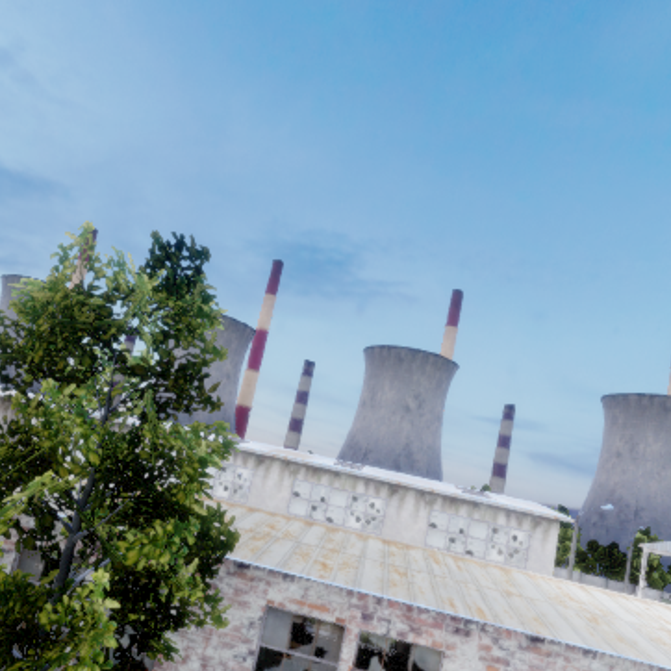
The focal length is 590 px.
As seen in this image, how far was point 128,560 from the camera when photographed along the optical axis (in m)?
7.59

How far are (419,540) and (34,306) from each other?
95.9 feet

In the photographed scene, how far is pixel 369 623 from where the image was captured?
38.2 feet

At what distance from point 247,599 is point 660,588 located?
76268mm

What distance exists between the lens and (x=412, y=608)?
1167 cm

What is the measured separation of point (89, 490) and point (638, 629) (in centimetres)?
1242

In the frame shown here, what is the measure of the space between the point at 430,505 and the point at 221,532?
998 inches

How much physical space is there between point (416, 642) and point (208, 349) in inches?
288

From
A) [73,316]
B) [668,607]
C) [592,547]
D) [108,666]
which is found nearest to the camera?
[108,666]

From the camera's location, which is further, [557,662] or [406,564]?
[406,564]

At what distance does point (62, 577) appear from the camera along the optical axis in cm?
792

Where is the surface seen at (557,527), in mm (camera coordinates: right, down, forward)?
(12109, 10867, 32711)

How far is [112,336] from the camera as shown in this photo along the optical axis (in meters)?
8.37

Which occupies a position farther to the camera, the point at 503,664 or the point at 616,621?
the point at 616,621

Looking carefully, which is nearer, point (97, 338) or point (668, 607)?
point (97, 338)

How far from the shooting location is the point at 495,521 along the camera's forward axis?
1298 inches

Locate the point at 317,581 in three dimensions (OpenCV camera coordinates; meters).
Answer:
(-0.39, 5.07, 11.67)

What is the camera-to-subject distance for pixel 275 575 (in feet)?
39.3

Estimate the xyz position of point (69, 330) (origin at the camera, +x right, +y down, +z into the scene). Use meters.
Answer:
(-3.71, 0.00, 8.05)

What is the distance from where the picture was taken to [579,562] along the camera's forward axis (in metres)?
73.0

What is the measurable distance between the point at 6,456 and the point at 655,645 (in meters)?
13.0

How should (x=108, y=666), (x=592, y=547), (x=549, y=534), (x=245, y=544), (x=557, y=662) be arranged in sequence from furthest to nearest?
(x=592, y=547)
(x=549, y=534)
(x=245, y=544)
(x=557, y=662)
(x=108, y=666)

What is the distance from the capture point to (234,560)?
11.9 meters
